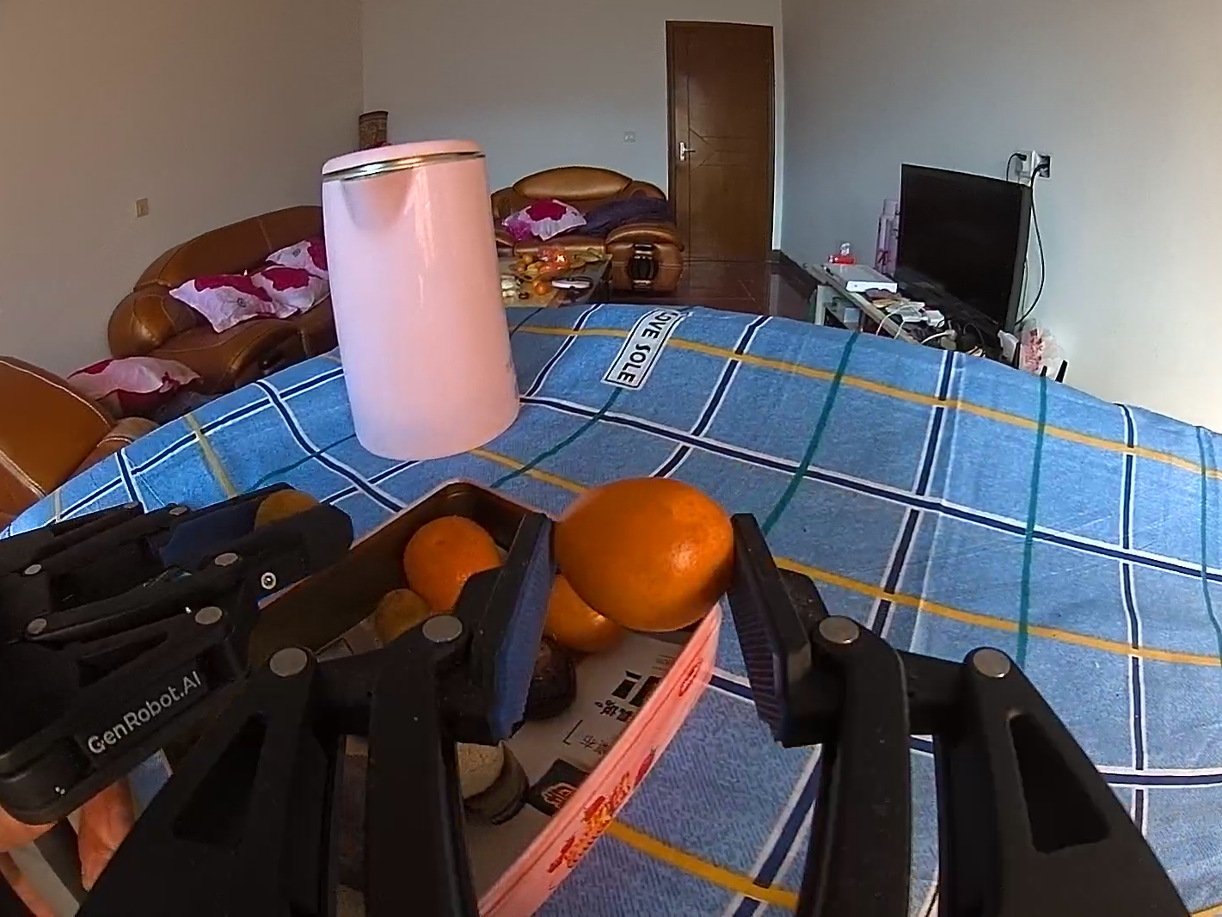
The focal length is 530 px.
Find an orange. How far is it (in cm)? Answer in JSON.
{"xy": [645, 550], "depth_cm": 10.0}
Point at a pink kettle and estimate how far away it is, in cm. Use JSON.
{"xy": [406, 212], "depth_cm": 29.0}
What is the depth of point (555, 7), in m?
3.384
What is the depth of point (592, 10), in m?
3.418
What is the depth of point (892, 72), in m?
1.990
